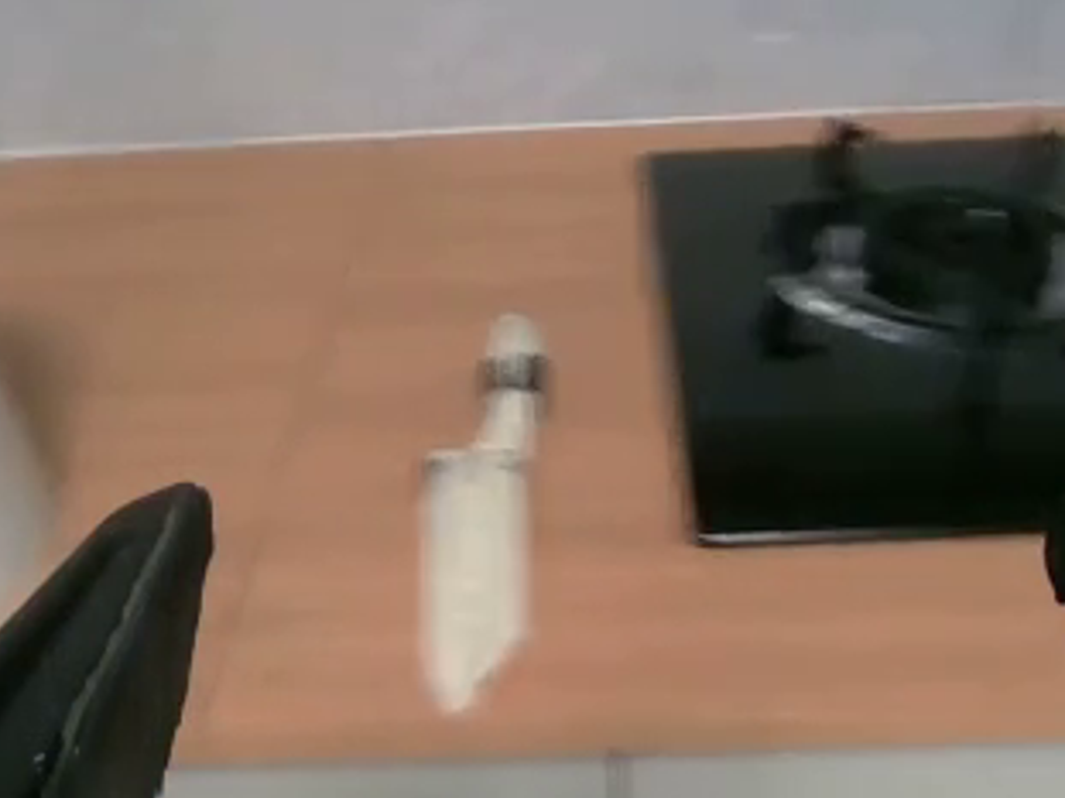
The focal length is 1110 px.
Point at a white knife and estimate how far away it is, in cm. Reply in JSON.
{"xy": [474, 477], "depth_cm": 45.7}
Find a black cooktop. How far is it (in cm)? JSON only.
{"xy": [998, 327], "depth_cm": 53.4}
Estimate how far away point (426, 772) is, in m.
0.43
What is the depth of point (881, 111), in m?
0.83
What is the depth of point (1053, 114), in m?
0.81
